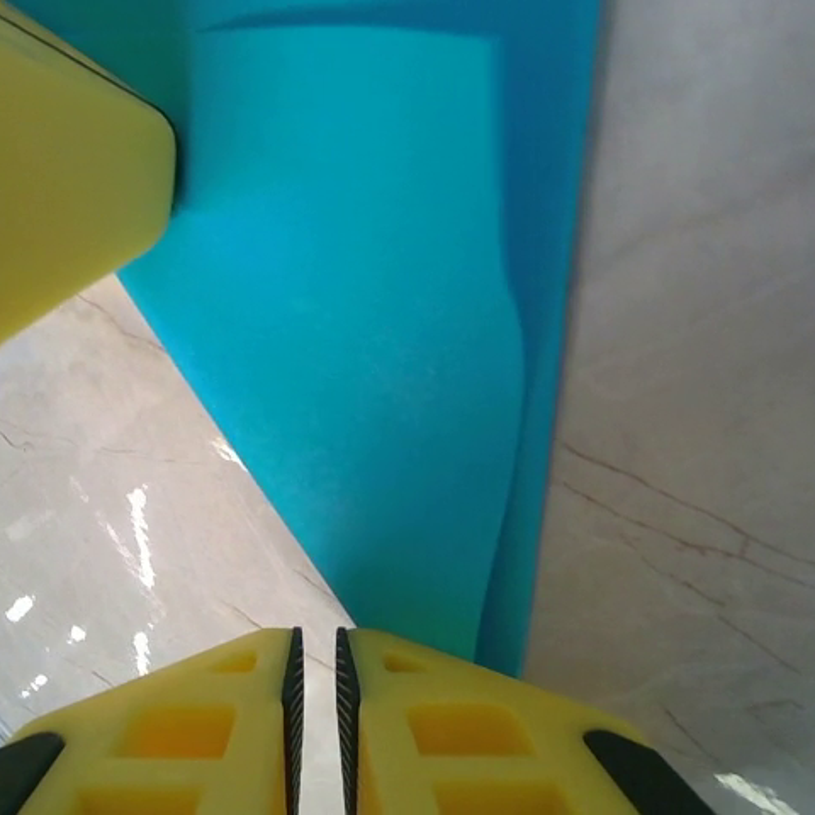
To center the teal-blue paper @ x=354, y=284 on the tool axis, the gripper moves 0.3 cm to the right and 5.2 cm up.
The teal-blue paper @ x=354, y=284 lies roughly 5.3 cm from the fingertips.
